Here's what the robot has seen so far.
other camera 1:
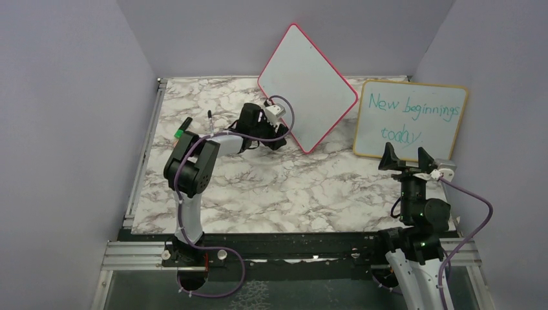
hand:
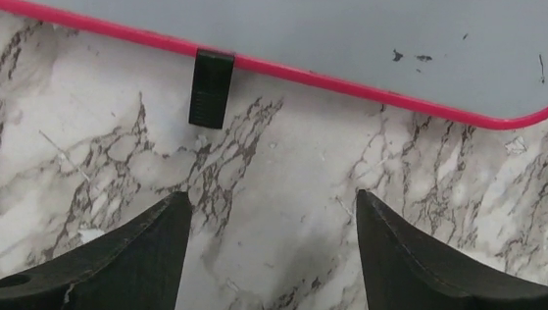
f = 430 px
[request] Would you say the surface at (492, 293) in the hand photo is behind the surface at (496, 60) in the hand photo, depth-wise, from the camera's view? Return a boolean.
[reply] False
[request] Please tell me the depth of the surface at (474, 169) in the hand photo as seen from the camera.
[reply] 0.194 m.
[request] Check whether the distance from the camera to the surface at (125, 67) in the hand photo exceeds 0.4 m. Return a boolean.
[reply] False
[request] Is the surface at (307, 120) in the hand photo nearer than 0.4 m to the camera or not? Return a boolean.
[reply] True
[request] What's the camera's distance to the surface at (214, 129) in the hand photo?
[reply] 0.178 m.
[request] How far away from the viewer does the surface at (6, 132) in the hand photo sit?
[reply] 0.165 m.
